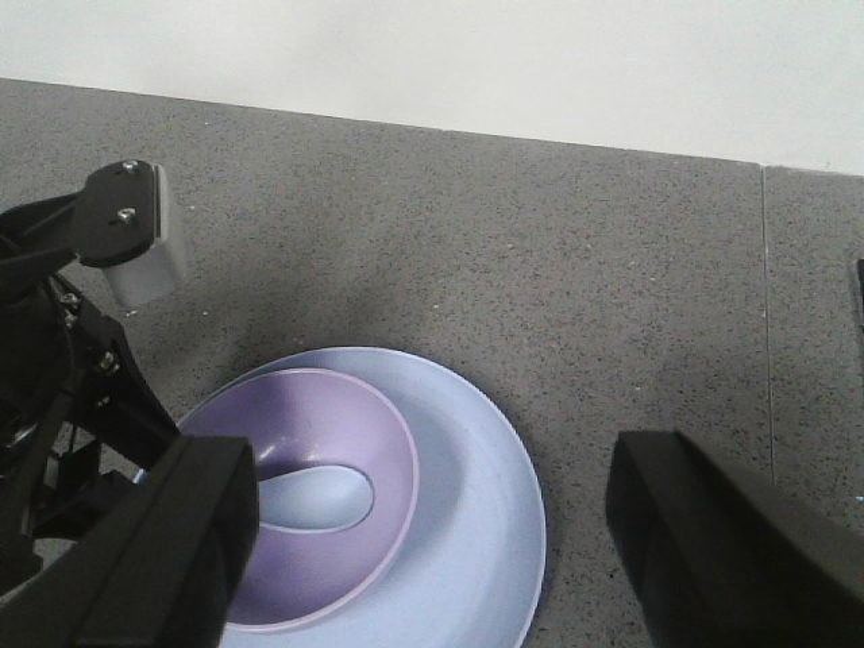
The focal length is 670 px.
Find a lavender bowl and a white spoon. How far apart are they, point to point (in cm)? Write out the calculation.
Lavender bowl: pixel (301, 417), depth ≈ 37.6 cm
White spoon: pixel (321, 498), depth ≈ 36.6 cm
Offset across the image ≈ 4.4 cm
Depth offset = 37.6 - 36.6 = 1.0 cm
Distance = √(offset across the image² + depth offset²) = √(4.4² + 1.0²) = 4.5 cm
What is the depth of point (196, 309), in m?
0.487
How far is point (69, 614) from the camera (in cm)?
7.0
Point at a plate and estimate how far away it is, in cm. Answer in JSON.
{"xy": [461, 586], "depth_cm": 33.8}
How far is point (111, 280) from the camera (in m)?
0.223
